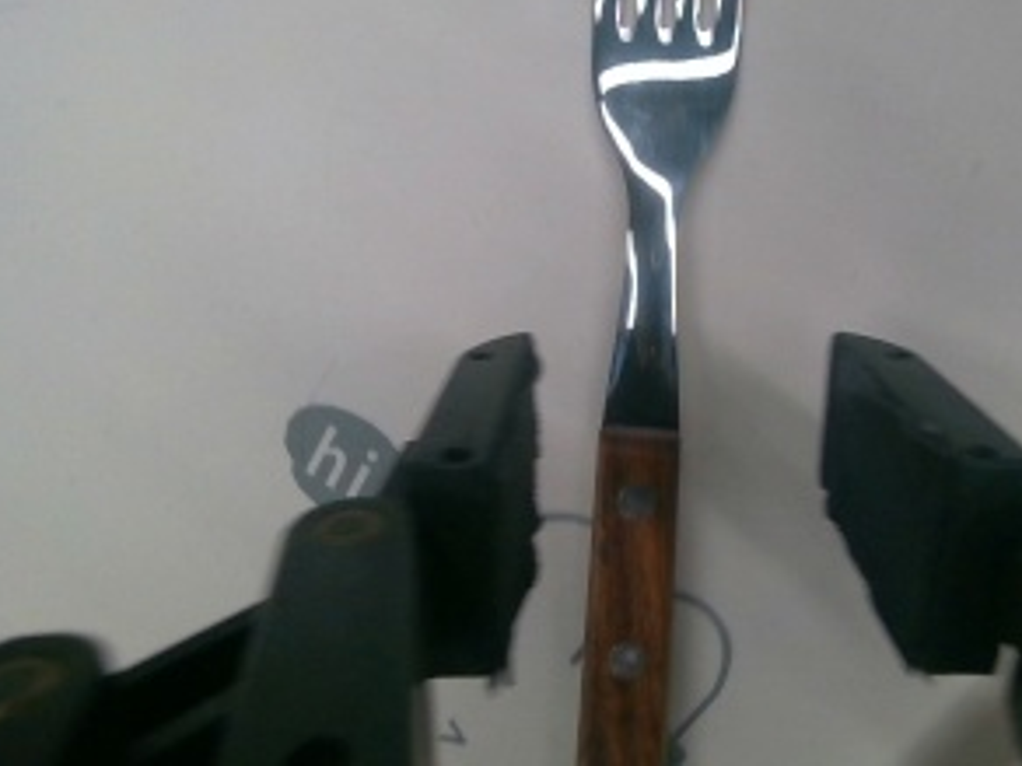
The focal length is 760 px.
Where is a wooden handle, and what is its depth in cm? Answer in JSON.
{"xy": [635, 526], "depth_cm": 10.5}
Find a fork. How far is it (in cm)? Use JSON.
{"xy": [663, 50], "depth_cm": 12.7}
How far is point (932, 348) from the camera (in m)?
0.127
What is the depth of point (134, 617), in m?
0.145
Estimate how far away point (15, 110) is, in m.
0.139
